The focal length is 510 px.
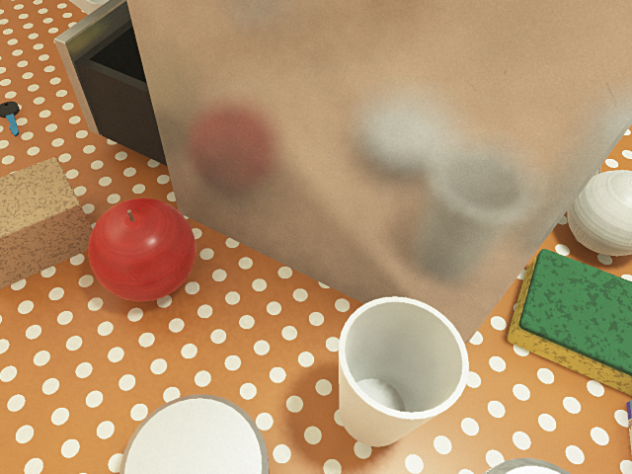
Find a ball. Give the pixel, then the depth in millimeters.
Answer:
(619, 213), 387 millimeters

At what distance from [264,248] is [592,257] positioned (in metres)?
0.266

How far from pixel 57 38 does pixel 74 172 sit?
0.120 meters

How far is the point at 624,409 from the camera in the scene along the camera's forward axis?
1.180 ft

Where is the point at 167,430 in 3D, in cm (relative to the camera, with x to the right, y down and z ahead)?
(-8.7, 11.3, 29.4)

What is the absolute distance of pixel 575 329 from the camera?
1.180 ft

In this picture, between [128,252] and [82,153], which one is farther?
[82,153]

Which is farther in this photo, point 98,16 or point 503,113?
point 98,16

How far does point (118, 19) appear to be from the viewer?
415 mm

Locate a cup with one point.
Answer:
[397,368]

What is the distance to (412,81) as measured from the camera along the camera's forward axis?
0.758 ft

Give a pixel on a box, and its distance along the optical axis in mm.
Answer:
[18,224], 349 mm

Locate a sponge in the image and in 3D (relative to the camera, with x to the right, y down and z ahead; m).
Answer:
(602, 324), at (0.194, 0.060, 0.363)

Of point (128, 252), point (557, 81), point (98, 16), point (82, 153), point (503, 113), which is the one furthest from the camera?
point (82, 153)

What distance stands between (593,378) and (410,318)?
165 millimetres

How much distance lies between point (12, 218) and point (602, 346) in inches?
16.39

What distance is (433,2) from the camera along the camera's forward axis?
201mm

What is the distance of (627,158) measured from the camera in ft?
1.649

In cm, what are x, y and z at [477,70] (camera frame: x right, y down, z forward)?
(6.5, -6.8, 21.3)

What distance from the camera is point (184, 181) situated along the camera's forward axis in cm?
38.8

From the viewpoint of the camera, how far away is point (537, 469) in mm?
203
